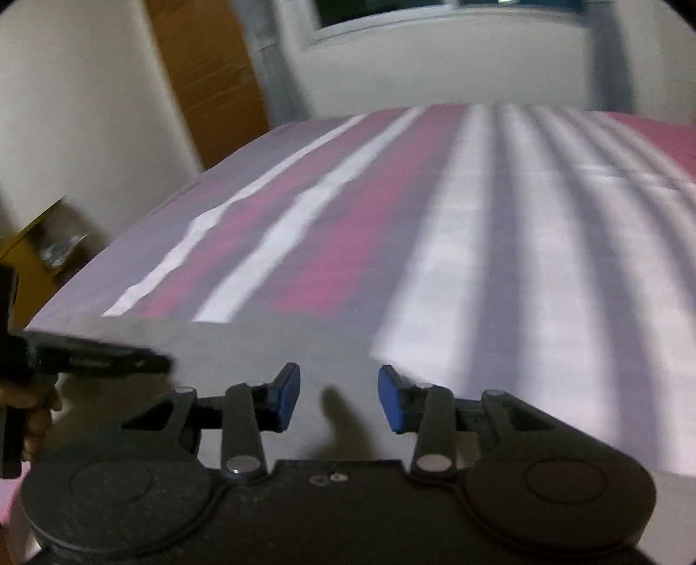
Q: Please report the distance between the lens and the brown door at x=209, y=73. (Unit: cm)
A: 148.8 cm.
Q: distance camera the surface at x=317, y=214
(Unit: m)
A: 0.378 m.
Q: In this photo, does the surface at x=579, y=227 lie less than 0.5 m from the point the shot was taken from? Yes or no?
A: Yes.
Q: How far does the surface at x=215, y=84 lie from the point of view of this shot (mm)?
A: 1537 mm.
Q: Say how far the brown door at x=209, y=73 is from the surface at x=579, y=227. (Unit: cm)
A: 207.7 cm.
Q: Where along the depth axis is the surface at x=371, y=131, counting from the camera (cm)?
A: 66.3 cm.
